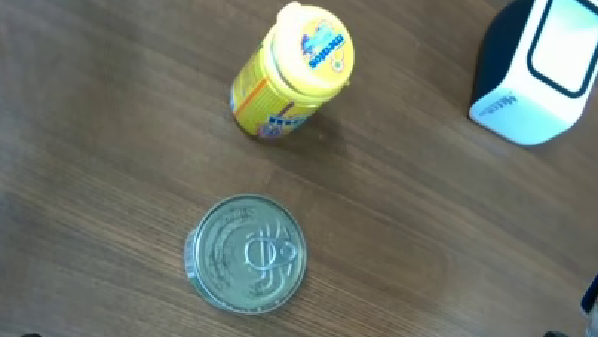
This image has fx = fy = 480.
Along the viewing direction, how far away is the spot at pixel x=150, y=186? 321 millimeters
Based on this photo, what's the distance between the spot at pixel x=150, y=186 and the spot at pixel x=42, y=172? 66 millimeters
Is the spot at pixel x=456, y=276 farther from the camera than the spot at pixel x=245, y=278, or is it the other way around? the spot at pixel x=456, y=276
Please tell me the depth of the spot at pixel x=202, y=57 as seen from the camera. 363 millimeters
